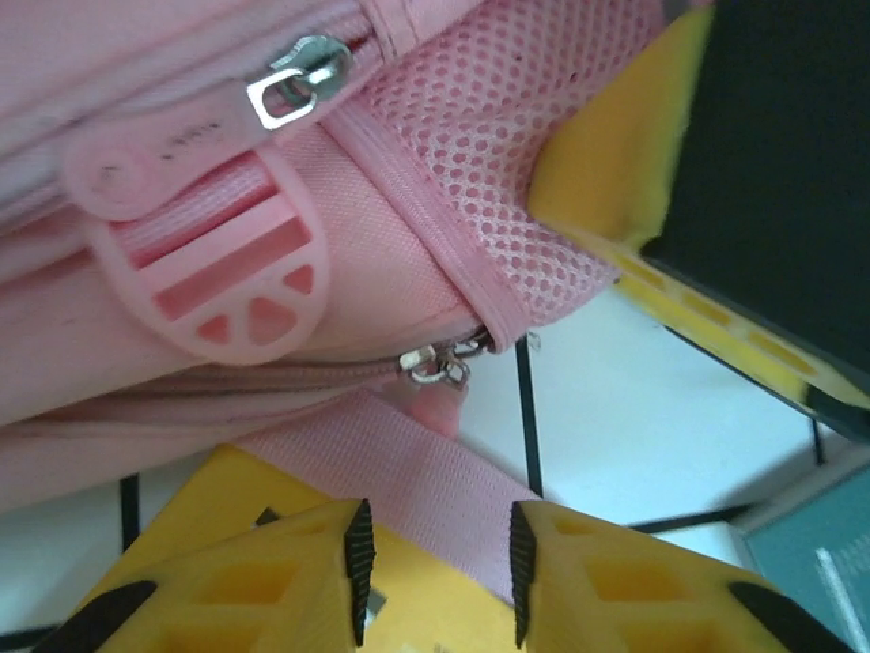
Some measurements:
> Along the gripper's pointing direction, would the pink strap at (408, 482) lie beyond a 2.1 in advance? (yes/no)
no
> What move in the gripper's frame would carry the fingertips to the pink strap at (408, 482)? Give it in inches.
0.3 in to the left; 0.8 in down; 1.3 in forward
